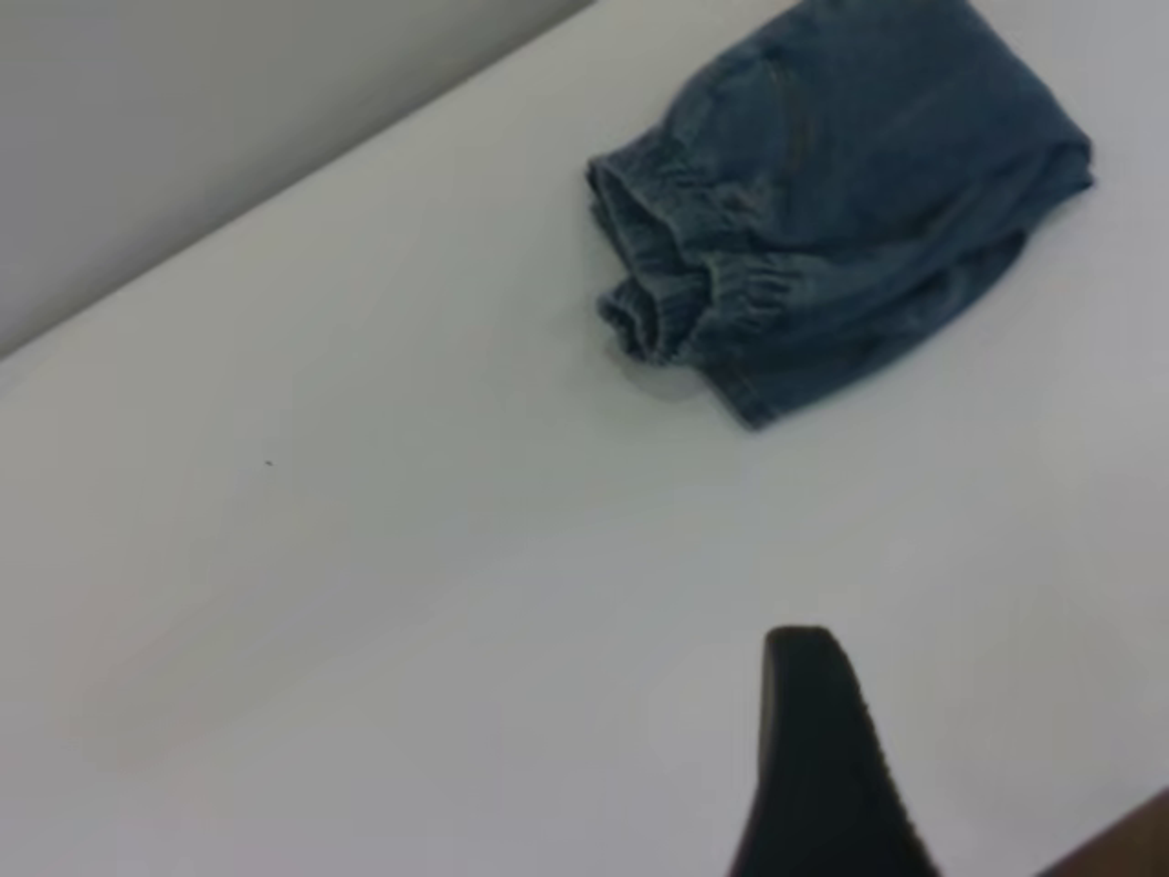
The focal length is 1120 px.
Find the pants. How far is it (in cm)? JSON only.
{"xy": [831, 203], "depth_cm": 58.3}
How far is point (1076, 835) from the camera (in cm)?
49.1
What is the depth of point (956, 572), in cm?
54.9
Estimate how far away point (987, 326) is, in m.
0.604
